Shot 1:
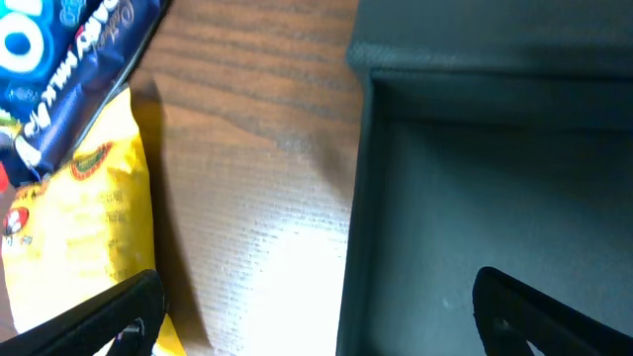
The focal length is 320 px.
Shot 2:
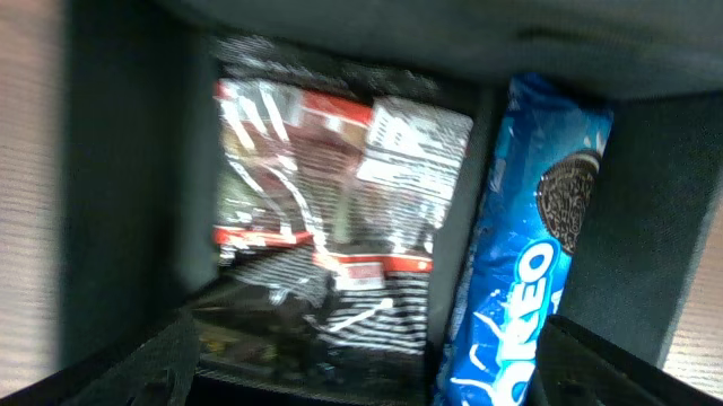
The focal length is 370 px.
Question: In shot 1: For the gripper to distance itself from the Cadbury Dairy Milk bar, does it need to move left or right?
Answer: Right.

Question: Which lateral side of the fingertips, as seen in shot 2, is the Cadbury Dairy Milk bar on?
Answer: Right.

